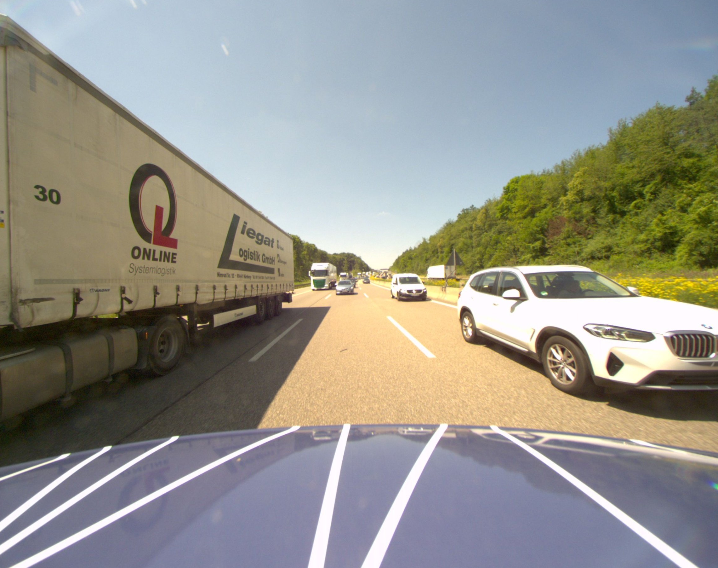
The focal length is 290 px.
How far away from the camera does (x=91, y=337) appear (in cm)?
416

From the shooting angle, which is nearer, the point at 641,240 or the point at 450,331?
the point at 450,331

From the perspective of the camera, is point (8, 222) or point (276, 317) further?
point (276, 317)

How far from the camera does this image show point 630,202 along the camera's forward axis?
51.0 meters

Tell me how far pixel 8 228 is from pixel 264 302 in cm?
796

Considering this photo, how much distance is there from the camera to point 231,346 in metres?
7.36

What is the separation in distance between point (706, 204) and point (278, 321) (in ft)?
134

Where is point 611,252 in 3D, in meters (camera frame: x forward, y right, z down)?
(40.16, 33.72, -4.15)

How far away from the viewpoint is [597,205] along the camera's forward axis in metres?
52.7

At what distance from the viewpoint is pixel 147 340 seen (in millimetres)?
4277

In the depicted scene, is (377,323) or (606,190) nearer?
(377,323)

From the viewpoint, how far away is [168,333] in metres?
4.79

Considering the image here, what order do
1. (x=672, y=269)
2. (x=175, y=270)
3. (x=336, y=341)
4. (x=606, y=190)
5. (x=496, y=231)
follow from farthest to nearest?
1. (x=496, y=231)
2. (x=606, y=190)
3. (x=672, y=269)
4. (x=336, y=341)
5. (x=175, y=270)

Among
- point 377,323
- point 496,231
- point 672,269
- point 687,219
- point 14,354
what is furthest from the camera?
point 496,231

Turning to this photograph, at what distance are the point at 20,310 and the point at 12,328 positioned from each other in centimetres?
17

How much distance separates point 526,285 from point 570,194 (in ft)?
201

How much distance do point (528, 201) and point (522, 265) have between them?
16.5m

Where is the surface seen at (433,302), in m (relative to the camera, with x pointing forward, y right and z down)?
(18.21, 4.56, 1.15)

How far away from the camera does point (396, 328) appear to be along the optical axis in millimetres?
9392

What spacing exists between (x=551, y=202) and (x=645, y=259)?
30.2 meters

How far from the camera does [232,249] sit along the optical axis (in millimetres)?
7418

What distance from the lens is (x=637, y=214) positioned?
4278 cm

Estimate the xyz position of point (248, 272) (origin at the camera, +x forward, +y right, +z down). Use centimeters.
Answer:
(872, -348, -34)
